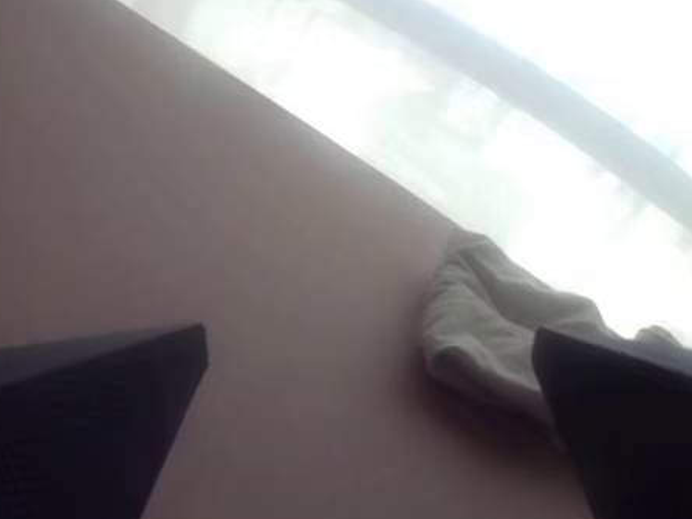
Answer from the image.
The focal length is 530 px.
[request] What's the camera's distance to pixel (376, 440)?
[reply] 26.3 cm
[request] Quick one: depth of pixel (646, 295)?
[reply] 62.0 cm
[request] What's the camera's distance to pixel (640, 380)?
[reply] 6.9 cm
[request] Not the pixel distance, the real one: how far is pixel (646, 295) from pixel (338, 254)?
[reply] 46.1 cm
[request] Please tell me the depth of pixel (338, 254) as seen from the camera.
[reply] 39.5 cm
